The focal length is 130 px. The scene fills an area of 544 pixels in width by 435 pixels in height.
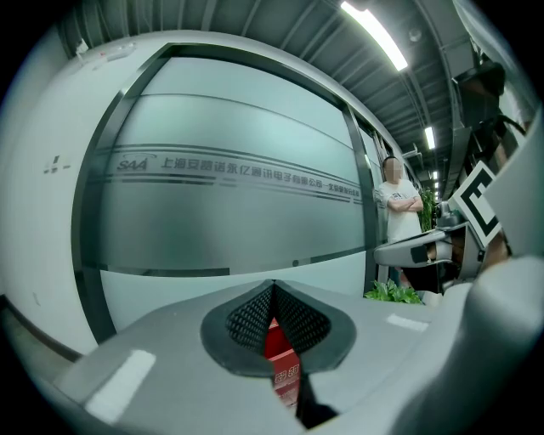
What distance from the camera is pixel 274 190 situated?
70.2cm

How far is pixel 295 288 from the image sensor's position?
88 millimetres

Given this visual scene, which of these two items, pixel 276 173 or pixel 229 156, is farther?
pixel 276 173

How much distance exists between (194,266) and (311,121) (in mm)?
1319

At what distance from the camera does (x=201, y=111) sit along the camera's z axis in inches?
22.29

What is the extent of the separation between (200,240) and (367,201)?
139.1cm

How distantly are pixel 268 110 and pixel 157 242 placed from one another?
1035 millimetres

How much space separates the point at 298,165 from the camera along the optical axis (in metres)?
0.799

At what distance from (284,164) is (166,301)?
0.957 metres

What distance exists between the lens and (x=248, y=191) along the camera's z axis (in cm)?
64.2

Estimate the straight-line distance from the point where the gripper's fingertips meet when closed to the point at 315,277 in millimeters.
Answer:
789

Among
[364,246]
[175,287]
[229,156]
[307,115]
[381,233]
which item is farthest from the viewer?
[381,233]

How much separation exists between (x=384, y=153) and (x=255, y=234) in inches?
93.53

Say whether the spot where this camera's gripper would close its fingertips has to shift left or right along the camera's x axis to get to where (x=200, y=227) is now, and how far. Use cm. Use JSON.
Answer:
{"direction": "left", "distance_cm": 32.7}

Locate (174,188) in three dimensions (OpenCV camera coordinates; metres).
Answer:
(-0.441, -0.128, 0.497)

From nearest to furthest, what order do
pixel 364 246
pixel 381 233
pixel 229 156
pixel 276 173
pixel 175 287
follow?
pixel 175 287
pixel 229 156
pixel 276 173
pixel 364 246
pixel 381 233

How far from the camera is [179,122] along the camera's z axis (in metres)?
0.515

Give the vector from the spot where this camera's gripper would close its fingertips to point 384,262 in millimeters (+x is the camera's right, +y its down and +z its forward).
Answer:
(136, 6, 17)

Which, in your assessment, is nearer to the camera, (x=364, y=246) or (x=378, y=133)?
(x=364, y=246)

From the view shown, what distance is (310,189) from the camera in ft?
2.678

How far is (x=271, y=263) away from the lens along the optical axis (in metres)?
0.649

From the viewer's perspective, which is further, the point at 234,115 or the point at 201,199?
the point at 234,115

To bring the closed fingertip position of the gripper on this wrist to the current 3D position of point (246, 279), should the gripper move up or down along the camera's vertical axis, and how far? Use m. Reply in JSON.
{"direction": "down", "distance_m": 0.260}

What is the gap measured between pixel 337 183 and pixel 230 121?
34.84 inches

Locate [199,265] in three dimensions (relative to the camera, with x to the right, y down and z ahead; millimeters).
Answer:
(-322, 220, 509)

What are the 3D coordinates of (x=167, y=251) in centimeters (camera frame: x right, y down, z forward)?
(-45.1, 15.2, 46.0)

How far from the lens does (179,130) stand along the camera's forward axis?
515 millimetres
